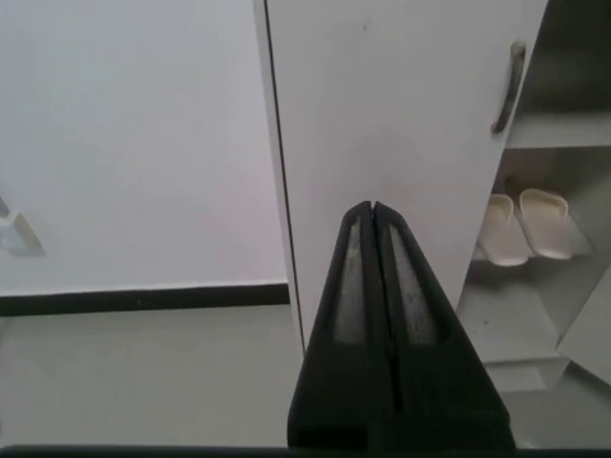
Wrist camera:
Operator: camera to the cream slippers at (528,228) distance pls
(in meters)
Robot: 0.771 meters or so.
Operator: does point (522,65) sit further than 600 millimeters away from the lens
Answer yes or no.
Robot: No.
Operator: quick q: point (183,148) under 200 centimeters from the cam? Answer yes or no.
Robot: Yes.
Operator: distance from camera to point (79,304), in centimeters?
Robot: It's roughly 116.7 centimeters from the lens.
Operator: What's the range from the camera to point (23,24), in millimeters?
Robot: 721 millimeters from the camera.
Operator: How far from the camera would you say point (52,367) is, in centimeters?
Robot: That's 109.2 centimeters.
